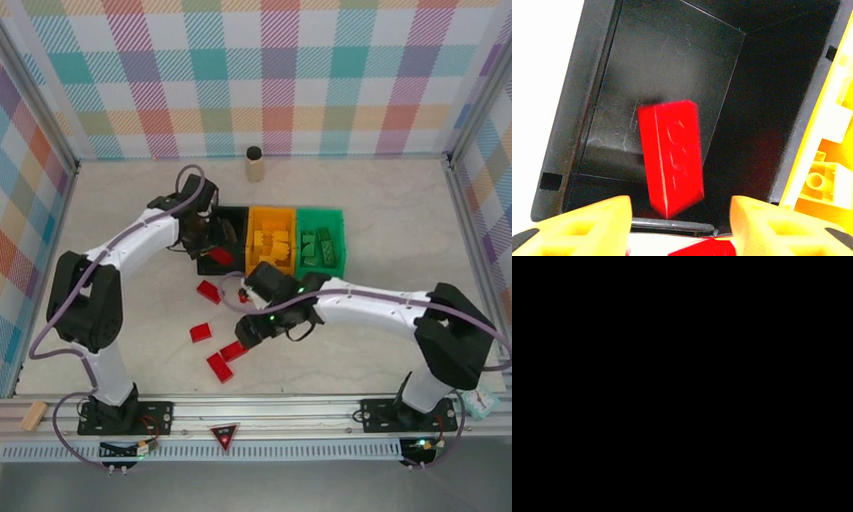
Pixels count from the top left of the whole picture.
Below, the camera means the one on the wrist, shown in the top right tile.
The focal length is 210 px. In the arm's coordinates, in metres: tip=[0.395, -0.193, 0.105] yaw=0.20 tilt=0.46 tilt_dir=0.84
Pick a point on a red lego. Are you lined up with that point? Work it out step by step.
Red lego: at (670, 155)
Going straight down, the gripper lands at: (655, 173)
Offset right in the image ≈ 0.010 m
Offset up in the image ≈ 0.011 m
Image right, in the arm's axes = (cos(yaw), sin(yaw)) = (cos(0.20), sin(0.20)) = (0.980, 0.199)
Image up, in the arm's axes = (-sin(yaw), cos(yaw)) = (-0.199, 0.980)
Move = offset right * image right + offset up * image up = 0.010 * (0.980, 0.199) + 0.011 * (-0.199, 0.980) = (0.008, 0.013) m
Target = tip + move = (0.395, -0.193) + (0.008, 0.013) = (0.403, -0.180) m
Length of the move = sqrt(0.008^2 + 0.013^2) = 0.015 m
Lined up (within 0.02 m)? 0.015 < 0.02, so yes
